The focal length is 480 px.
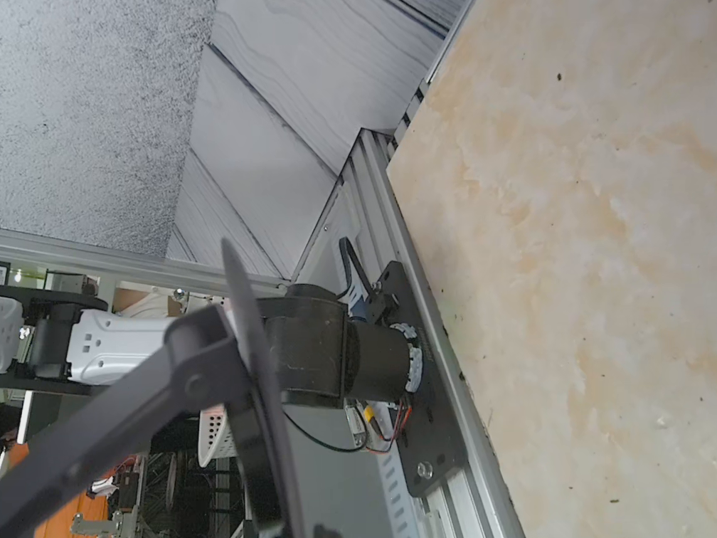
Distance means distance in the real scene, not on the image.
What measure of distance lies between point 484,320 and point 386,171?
8.82 inches

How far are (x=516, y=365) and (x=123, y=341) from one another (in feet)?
1.023

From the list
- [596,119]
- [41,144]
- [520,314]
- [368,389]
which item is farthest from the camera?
[41,144]

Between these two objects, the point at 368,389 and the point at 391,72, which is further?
the point at 391,72

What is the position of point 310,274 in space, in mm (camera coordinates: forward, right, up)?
(680, -72, -8)

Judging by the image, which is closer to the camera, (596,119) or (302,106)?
(596,119)

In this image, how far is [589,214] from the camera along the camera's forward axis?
0.982 feet

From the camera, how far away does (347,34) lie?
509mm

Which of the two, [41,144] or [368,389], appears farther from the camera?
[41,144]

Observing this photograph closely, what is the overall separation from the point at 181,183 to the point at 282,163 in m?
0.133

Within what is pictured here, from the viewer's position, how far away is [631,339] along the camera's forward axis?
265 millimetres

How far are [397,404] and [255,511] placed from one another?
13.26 inches

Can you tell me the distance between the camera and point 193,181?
1.978 feet

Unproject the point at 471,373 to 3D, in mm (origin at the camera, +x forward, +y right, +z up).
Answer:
(369, 82, -73)

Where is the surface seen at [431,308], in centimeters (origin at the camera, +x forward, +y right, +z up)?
(41.8, 6.0, -3.2)

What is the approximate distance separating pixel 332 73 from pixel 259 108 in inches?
3.62

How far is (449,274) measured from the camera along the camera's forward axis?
41.0 centimetres

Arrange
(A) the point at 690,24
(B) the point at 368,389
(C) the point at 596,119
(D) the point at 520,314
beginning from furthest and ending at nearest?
(B) the point at 368,389 > (D) the point at 520,314 > (C) the point at 596,119 > (A) the point at 690,24

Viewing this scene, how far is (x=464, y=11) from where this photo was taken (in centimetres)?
45.7

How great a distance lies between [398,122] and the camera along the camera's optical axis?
0.558 m

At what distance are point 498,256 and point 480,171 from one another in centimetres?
7.1

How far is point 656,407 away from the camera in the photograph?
9.82 inches

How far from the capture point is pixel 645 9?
11.29 inches
